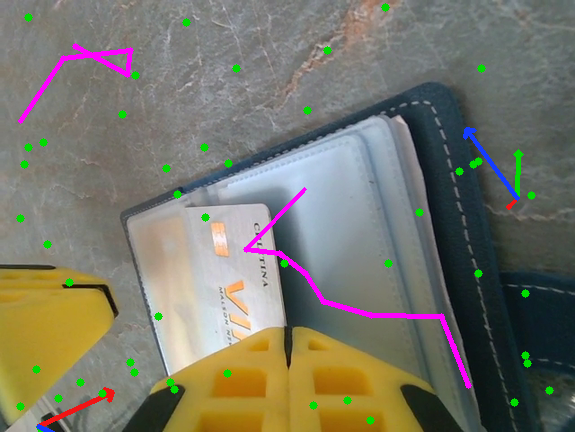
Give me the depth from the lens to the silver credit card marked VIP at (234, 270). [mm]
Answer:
Around 110 mm.
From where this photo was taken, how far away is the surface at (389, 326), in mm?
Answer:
Around 84 mm.
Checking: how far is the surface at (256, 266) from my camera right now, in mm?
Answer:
Around 100 mm.
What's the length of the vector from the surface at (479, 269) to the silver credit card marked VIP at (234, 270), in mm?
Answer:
Around 68 mm.
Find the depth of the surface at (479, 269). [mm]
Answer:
Around 73 mm.
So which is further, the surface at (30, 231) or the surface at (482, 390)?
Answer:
The surface at (30, 231).
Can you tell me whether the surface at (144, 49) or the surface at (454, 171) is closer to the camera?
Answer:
The surface at (454, 171).
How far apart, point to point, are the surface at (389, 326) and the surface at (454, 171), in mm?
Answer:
Around 39 mm.
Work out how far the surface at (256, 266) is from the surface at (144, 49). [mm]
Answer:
Around 101 mm.
